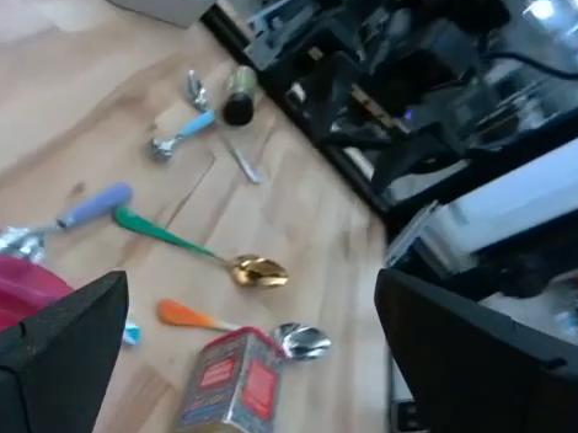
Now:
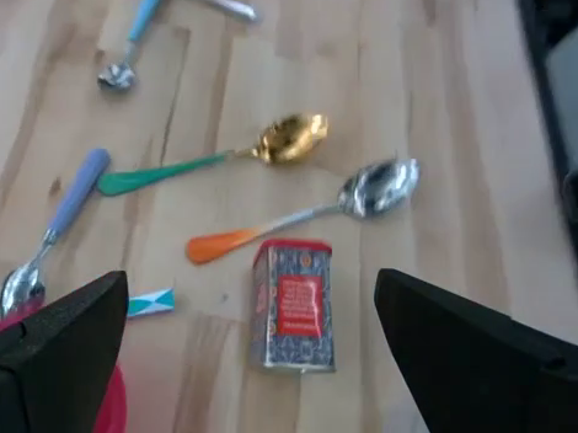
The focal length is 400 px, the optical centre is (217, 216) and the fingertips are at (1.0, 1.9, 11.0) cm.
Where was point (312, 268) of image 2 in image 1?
[273, 365]
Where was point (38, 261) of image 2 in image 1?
[46, 232]
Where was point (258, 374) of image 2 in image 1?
out of view
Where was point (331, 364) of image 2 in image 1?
out of view
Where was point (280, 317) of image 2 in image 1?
[245, 388]
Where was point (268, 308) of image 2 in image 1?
[238, 376]
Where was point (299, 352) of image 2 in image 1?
[251, 424]
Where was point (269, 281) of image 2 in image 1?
[244, 356]
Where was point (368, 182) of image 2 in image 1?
[307, 332]
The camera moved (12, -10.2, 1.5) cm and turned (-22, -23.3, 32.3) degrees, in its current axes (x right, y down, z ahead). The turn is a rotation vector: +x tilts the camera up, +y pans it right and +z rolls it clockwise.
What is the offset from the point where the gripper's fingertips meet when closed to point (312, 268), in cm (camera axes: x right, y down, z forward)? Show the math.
Match in image 1: (273, 365)
Lens distortion: small
Corrected for the turn = (273, 365) rotated by (22, 23.3, -32.3) degrees = (485, 114)
Shift in x = 485 − 312 = 173 px
Pixels from centre = 485 − 217 = 268 px
Depth = (focal length × move right − pixels from centre × move ahead) ÷ shift = (400 × 12 − 268 × 1.5) ÷ 173 = (4800 − 402) ÷ 173 = 4398 ÷ 173 = 25.4 cm
Right of the camera = (x − centre x) × depth ÷ focal length = (312 − 217) × 25.4 ÷ 400 = 6.0 cm
Down from the camera = (y − centre y) × depth ÷ focal length = (268 − 216) × 25.4 ÷ 400 = 3.3 cm
From the fingertips = (right, down, depth) − fingertips = (6.0, 3.3, 25.4) − (1.0, 1.9, 11.0) = (5.0, 1.4, 14.4) cm
Between the fingers? no
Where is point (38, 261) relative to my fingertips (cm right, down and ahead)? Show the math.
Match in image 1: (46, 232)
Lens distortion: small
Corrected for the turn = (46, 232) rotated by (22, 23.3, -32.3) degrees = (201, 126)
Shift in x = 201 − 38 = 163 px
Pixels from centre = 201 − 217 = -16 px
Depth = (focal length × move right − pixels from centre × move ahead) ÷ shift = (400 × 12 − (-16) × 1.5) ÷ 163 = (4800 − (-24)) ÷ 163 = 4824 ÷ 163 = 29.6 cm
Right of the camera = (x − centre x) × depth ÷ focal length = (38 − 217) × 29.6 ÷ 400 = -13.2 cm
Down from the camera = (y − centre y) × depth ÷ focal length = (261 − 216) × 29.6 ÷ 400 = 3.3 cm
From the fingertips = (right, down, depth) − fingertips = (-13.2, 3.3, 29.6) − (1.0, 1.9, 11.0) = (-14.2, 1.4, 18.6) cm
Between the fingers? no
